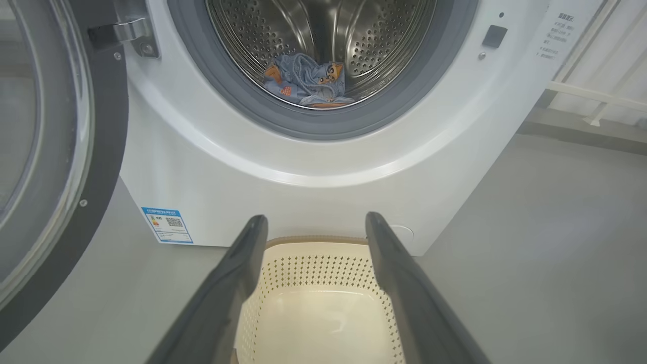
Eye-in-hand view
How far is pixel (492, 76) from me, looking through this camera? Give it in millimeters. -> 297
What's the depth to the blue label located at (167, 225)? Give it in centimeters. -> 44.5
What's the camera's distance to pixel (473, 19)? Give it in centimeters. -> 25.9
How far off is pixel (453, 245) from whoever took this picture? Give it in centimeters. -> 60.0
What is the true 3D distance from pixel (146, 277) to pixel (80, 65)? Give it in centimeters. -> 41.0
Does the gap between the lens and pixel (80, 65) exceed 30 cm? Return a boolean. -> False
